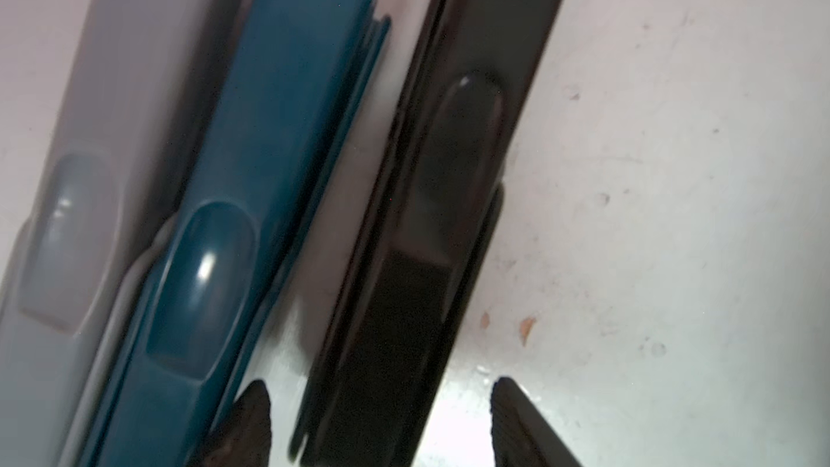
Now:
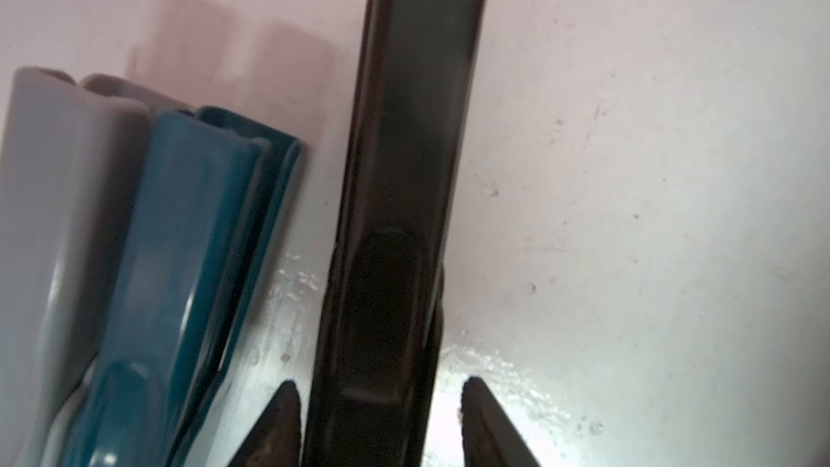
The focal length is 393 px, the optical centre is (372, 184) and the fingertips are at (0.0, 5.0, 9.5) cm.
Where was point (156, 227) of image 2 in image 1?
[265, 53]
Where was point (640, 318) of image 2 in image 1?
[712, 237]
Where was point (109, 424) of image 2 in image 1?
[193, 272]
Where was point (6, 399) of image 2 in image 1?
[83, 239]
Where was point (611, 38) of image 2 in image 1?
out of view
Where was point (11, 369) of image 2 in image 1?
[91, 207]
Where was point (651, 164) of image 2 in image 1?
[734, 77]
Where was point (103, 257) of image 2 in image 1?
[196, 96]
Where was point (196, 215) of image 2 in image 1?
[309, 42]
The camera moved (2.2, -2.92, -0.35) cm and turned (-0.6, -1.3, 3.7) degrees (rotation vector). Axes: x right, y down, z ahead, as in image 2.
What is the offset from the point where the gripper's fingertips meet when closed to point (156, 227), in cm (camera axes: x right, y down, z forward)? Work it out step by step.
Same point in image 1: (265, 53)
Lens distortion: small
With the camera's turn undone = (265, 53) rotated by (0.6, 1.3, -3.7) degrees = (266, 56)
Disparity in y = 56 - 227 = -171 px
Pixels from centre = 56 - 184 = -128 px
Depth = (focal length · move down - pixels from centre · move ahead) / disparity = (393 · (-2.92) - (-128) · (-0.35)) / (-171) = (-1147.56 - 44.8) / (-171) = -1192.36 / (-171) = 7.0 cm
Right of the camera = (x - centre x) · depth / focal length = (156 - 372) · 7.0 / 393 = -3.8 cm
Down from the camera = (y - centre y) · depth / focal length = (227 - 184) · 7.0 / 393 = 0.8 cm
Offset = (right, down, depth) - fingertips = (-3.8, 0.8, 7.0) - (0.0, 5.0, 9.5) = (-3.8, -4.2, -2.5) cm
Between the fingers? no
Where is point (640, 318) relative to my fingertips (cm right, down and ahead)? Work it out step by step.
Same point in image 1: (712, 237)
Lens distortion: small
With the camera's turn undone = (712, 237) rotated by (0.6, 1.3, -3.7) degrees = (730, 211)
Disparity in y = 211 - 318 = -107 px
Pixels from centre = 211 - 184 = 27 px
Depth = (focal length · move down - pixels from centre · move ahead) / disparity = (393 · (-2.92) - 27 · (-0.35)) / (-107) = (-1147.56 - (-9.45)) / (-107) = -1138.11 / (-107) = 10.6 cm
Right of the camera ≈ 7.2 cm
Down from the camera ≈ 3.4 cm
Offset = (right, down, depth) - fingertips = (7.2, 3.4, 10.6) - (0.0, 5.0, 9.5) = (7.2, -1.6, 1.1) cm
Between the fingers? no
